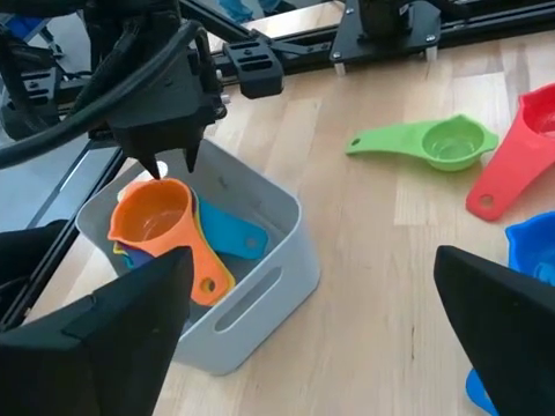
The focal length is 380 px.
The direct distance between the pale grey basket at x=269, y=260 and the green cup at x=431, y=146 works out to 19.1 cm.
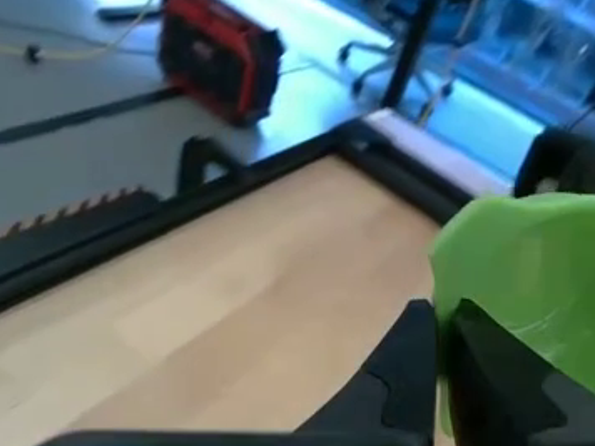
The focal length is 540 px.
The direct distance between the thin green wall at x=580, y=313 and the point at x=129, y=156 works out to 209.2 cm.
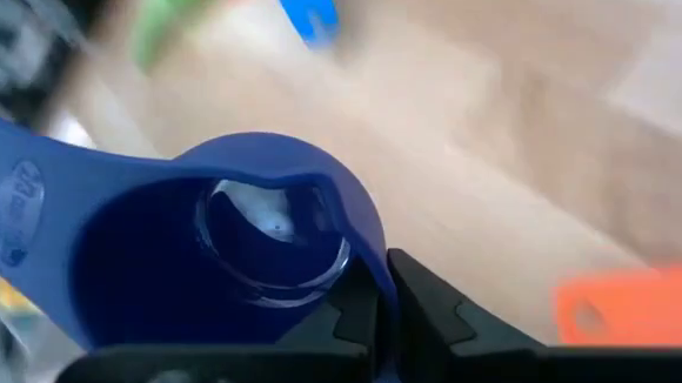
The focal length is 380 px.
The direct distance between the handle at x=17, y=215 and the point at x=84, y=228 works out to 1.9 cm.
